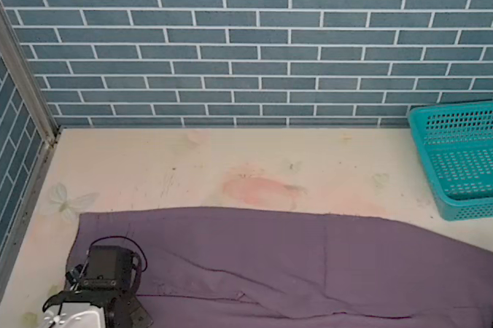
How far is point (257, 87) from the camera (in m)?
1.19
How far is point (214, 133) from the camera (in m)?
1.23
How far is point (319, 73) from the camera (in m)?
1.15
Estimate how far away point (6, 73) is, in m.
1.10
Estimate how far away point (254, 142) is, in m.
1.22
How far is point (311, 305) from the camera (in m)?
0.93
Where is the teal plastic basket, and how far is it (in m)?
(477, 158), 1.190 m
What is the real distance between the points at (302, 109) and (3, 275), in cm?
70.8
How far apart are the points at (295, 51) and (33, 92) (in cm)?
57.2
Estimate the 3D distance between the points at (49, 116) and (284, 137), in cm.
54.0
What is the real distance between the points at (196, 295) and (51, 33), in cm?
59.7
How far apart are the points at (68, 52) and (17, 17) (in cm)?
11.2
